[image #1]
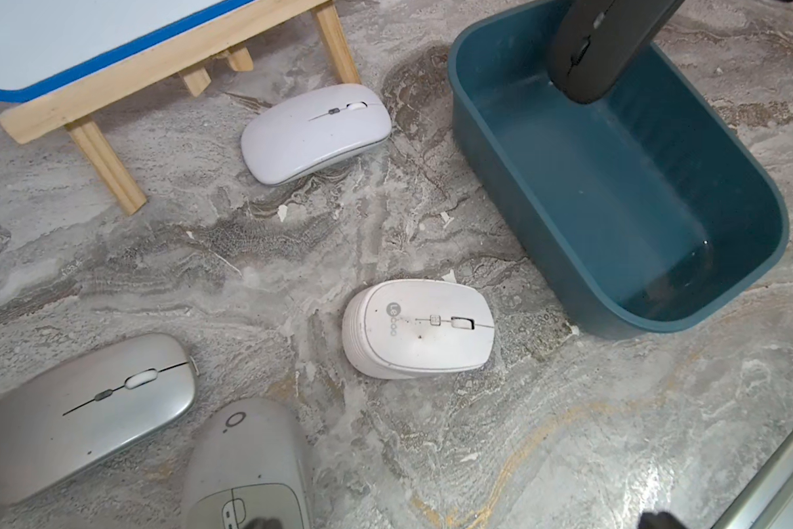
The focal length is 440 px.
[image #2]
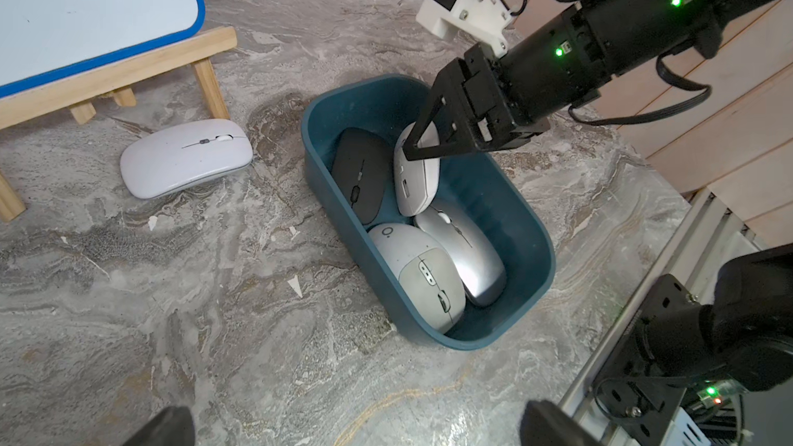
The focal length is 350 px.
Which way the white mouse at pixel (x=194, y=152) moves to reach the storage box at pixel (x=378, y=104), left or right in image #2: right.
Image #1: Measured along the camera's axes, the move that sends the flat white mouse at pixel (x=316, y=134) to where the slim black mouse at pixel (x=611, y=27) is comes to 191 mm to the right, 44 mm up and 51 mm back.
